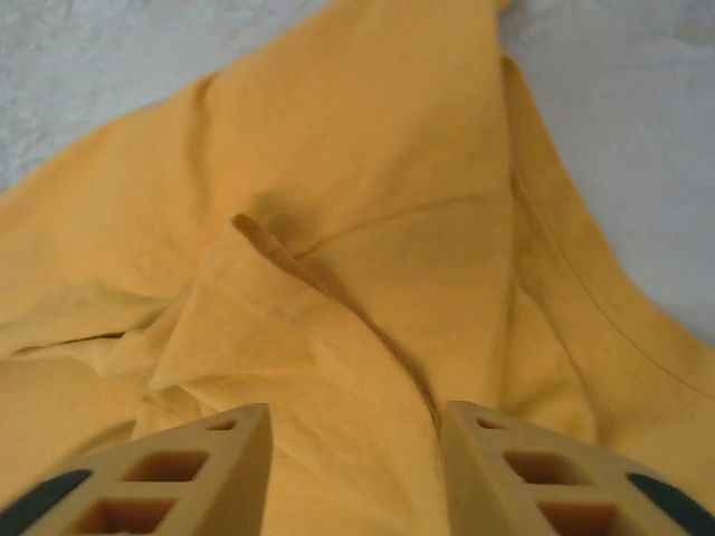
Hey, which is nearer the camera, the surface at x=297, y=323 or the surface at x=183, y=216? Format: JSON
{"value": "surface at x=297, y=323"}
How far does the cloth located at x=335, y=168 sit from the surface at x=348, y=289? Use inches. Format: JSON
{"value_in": 2.1}
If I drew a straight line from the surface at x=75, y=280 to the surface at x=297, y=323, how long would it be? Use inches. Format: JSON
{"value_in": 5.2}
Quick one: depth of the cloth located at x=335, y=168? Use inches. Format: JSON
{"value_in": 7.6}
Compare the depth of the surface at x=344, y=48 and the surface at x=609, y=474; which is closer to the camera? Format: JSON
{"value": "surface at x=609, y=474"}
